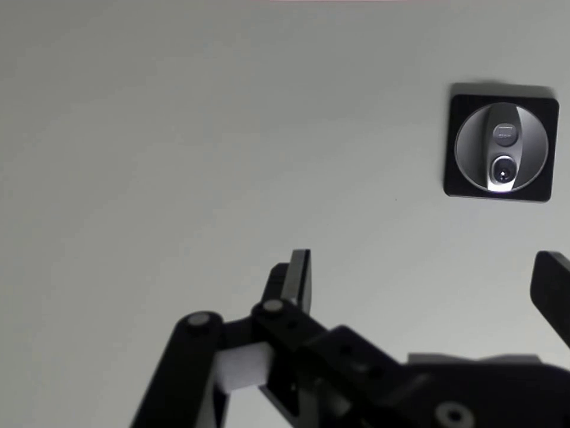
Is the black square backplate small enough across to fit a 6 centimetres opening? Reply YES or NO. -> NO
